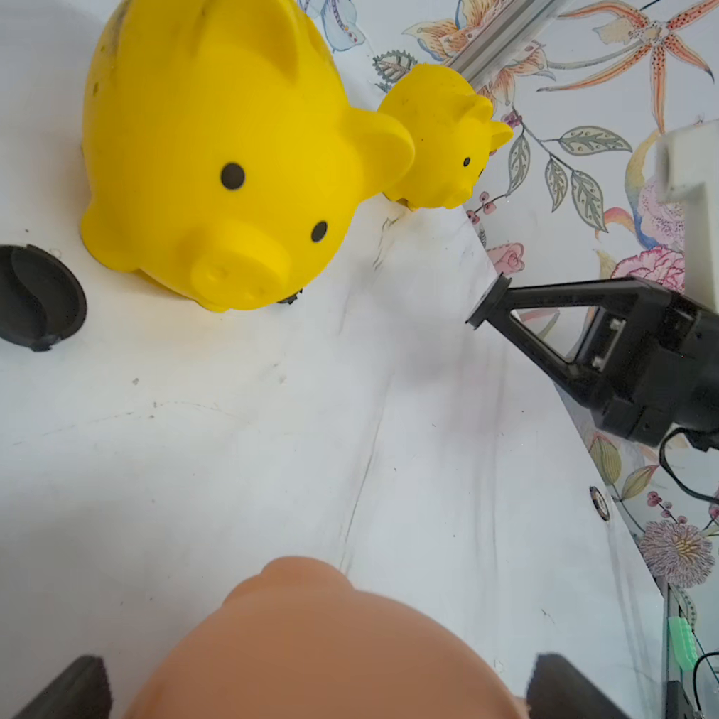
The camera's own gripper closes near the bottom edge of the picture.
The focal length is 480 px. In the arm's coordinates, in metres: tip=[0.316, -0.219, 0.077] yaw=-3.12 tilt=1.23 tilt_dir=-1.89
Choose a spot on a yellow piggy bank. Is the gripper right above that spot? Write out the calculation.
Yellow piggy bank: pixel (234, 158)
Going straight down, the gripper lands at: (321, 686)
Offset right in the image ≈ -0.040 m
Offset up in the image ≈ 0.127 m
Image right, in the arm's axes = (cos(yaw), sin(yaw)) = (cos(-3.12), sin(-3.12)) = (-1.000, -0.022)
Image up, in the arm's axes = (-sin(yaw), cos(yaw)) = (0.022, -1.000)
Move = offset right · image right + offset up · image up = -0.040 · (-1.000, -0.022) + 0.127 · (0.022, -1.000) = (0.043, -0.126) m
Goal = tip + move = (0.316, -0.219) + (0.043, -0.126) = (0.359, -0.345) m
Length of the move = √(0.043² + (-0.126)²) = 0.133 m
Lined up (within 0.02 m)? 0.133 ≥ 0.02, so no
